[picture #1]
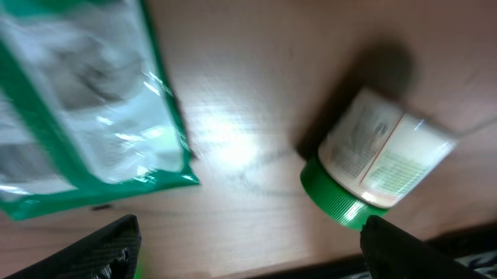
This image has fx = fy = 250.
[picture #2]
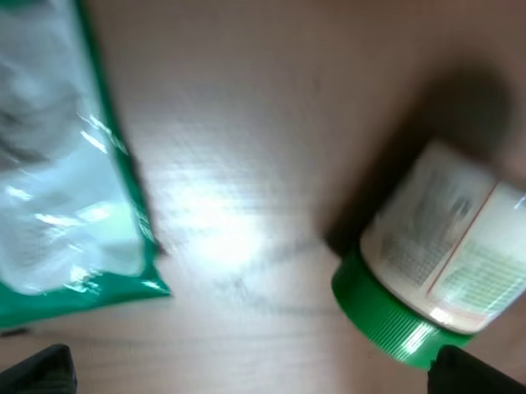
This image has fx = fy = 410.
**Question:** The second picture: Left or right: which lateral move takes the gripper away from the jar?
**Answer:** left

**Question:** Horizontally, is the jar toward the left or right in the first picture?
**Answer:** right

